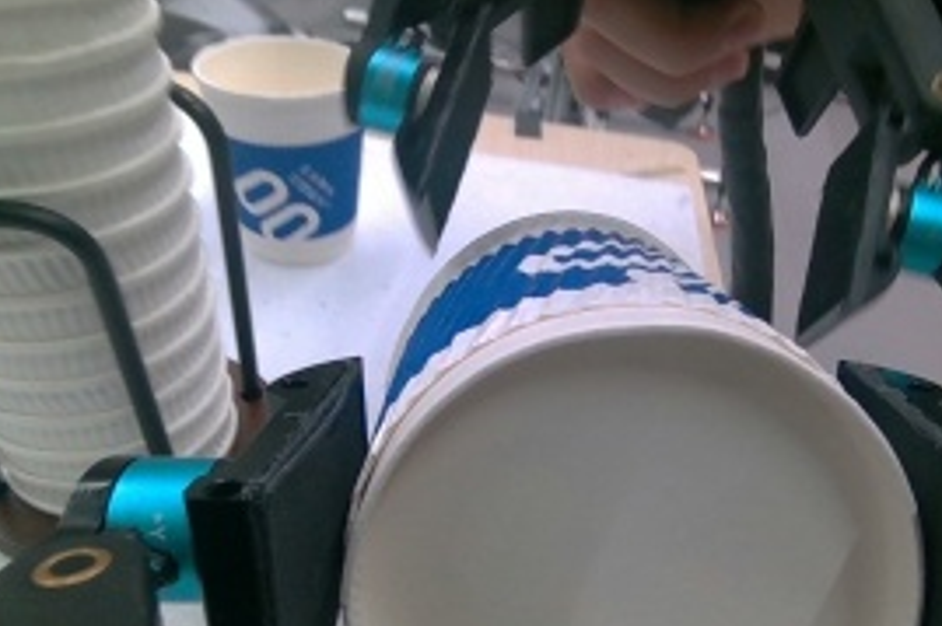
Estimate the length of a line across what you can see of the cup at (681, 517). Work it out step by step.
Actual size ≈ 5.7 cm
Opposite edges: (351, 517), (915, 517)
Size in the image = 915 - 351 = 564 px
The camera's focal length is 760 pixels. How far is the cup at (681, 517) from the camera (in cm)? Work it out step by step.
Depth = focal length × actual size / size in the image = 760 × 5.7 / 564 = 7.7 cm
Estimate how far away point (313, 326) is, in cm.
35.6
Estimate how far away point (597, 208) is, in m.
0.481
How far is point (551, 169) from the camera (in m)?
0.513
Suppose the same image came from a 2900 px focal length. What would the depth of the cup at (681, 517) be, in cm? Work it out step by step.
Depth = focal length × actual size / size in the image = 2900 × 5.7 / 564 = 29.3 cm
